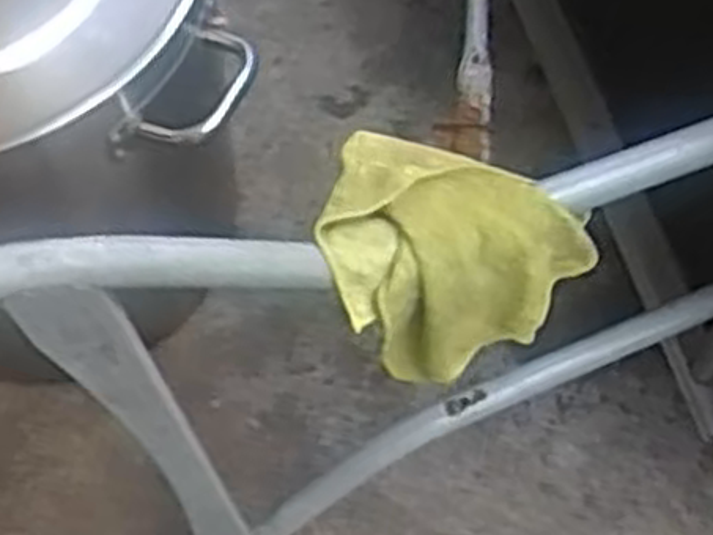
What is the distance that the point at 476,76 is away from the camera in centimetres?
98.2

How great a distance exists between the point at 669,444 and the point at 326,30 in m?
0.65

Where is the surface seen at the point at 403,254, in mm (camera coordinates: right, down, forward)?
(29, -8, 708)

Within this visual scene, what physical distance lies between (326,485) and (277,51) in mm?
634

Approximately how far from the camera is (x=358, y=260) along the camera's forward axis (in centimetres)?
71.0

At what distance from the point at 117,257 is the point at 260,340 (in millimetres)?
646

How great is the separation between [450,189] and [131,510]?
57.8 cm

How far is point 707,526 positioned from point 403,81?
0.61 m

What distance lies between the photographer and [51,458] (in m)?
1.18

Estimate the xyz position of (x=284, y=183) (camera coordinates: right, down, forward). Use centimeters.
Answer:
(-8.4, -9.7, 134.0)

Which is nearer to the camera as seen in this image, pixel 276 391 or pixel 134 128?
pixel 134 128

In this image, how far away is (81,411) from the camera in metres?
1.19

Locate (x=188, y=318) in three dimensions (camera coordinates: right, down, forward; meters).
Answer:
(-0.182, 0.055, 1.242)

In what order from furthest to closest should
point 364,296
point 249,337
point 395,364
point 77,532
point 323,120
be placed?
point 323,120
point 249,337
point 77,532
point 395,364
point 364,296

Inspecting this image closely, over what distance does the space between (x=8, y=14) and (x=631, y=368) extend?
741 mm

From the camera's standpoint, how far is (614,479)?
1.20 metres

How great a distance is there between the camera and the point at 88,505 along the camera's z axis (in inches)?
45.20

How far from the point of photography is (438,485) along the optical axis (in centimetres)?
118.2

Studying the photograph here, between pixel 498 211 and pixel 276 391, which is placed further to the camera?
pixel 276 391

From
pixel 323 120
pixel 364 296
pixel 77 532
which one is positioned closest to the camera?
pixel 364 296

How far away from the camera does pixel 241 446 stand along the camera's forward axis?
3.890 feet

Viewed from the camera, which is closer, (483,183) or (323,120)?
(483,183)

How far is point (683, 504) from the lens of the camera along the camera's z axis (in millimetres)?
1194
